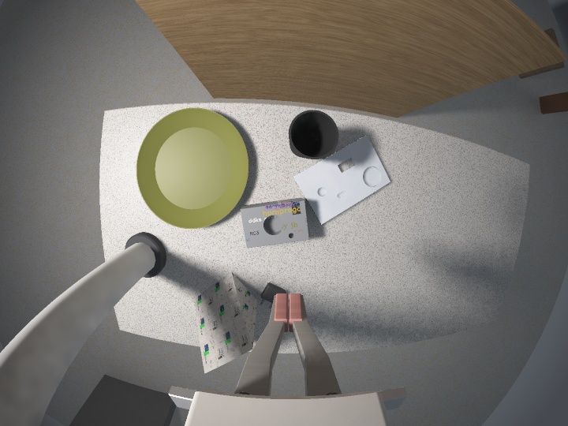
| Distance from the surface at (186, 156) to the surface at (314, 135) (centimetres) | 23 |
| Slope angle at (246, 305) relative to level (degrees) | 90 |
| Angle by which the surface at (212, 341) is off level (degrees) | 62 |
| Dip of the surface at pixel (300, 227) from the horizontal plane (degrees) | 0 |
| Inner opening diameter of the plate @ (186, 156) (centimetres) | 21 |
